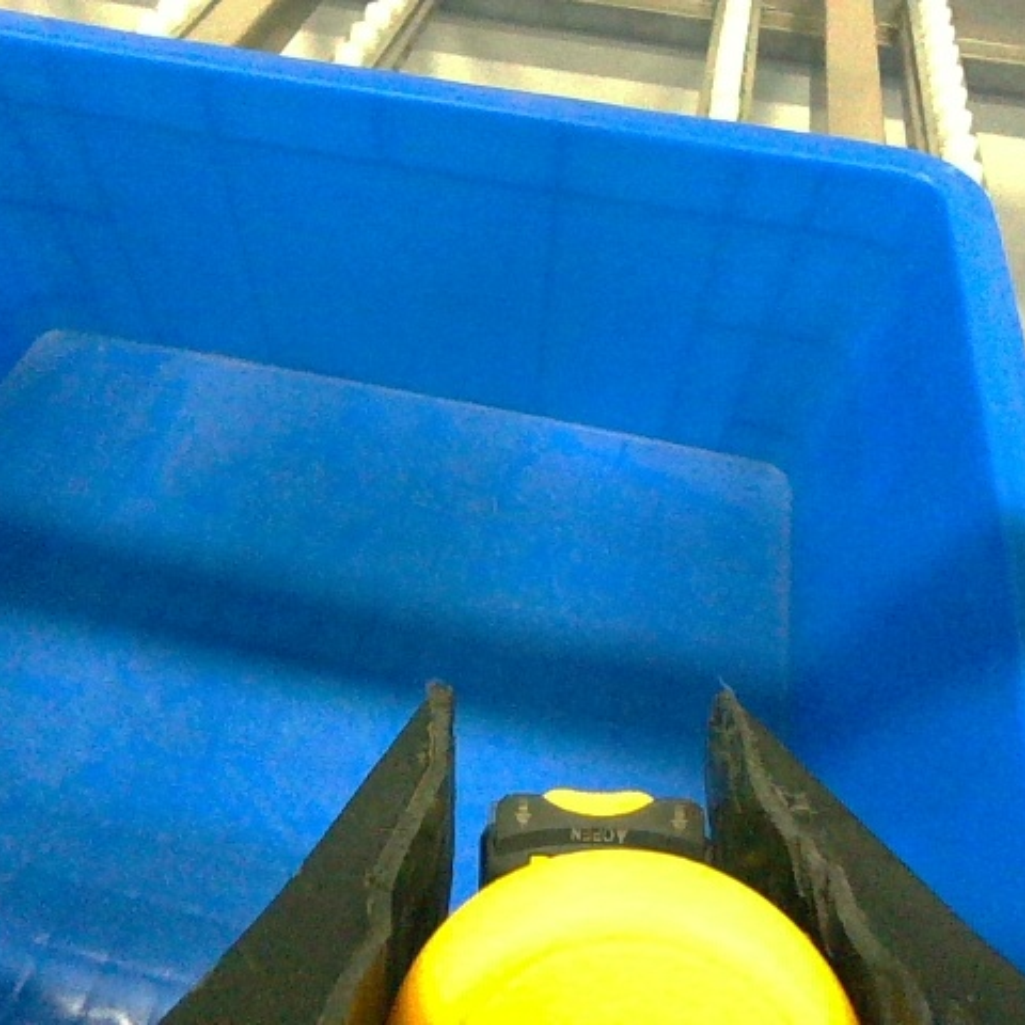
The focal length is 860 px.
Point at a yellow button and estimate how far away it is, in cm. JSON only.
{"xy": [626, 966], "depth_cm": 6.4}
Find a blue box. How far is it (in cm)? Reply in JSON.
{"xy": [338, 554], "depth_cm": 39.0}
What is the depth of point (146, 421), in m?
0.426
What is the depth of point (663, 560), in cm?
39.2
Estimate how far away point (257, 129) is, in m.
0.332
